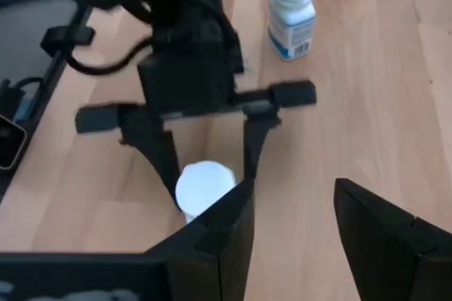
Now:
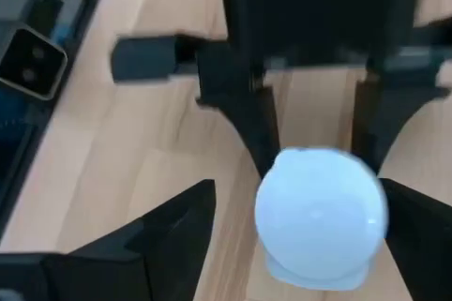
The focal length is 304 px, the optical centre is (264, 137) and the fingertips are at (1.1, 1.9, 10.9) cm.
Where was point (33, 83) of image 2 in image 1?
out of view
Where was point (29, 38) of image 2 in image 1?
out of view
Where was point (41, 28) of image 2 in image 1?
[6, 113]
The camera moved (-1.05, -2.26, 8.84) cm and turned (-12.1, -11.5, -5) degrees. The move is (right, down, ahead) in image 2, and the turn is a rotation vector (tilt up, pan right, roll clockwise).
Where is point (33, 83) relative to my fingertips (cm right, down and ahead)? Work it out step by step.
Same point in image 1: out of view, so can't triangulate
Depth ≈ 22.2 cm
Right of the camera ≈ -17.1 cm
Down from the camera ≈ -4.0 cm
From the fingertips = (right, down, depth) - fingertips = (-17.1, -4.0, 22.2) - (1.1, 1.9, 10.9) = (-18.2, -5.9, 11.3) cm
Is that point where the fingertips would close? no
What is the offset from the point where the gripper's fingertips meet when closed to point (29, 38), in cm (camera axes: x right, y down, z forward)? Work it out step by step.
Same point in image 1: out of view, so can't triangulate
Depth ≈ 21.5 cm
Right of the camera ≈ -16.8 cm
Down from the camera ≈ -7.1 cm
From the fingertips = (right, down, depth) - fingertips = (-16.8, -7.1, 21.5) - (1.1, 1.9, 10.9) = (-17.9, -9.0, 10.6) cm
Is that point where the fingertips would close? no
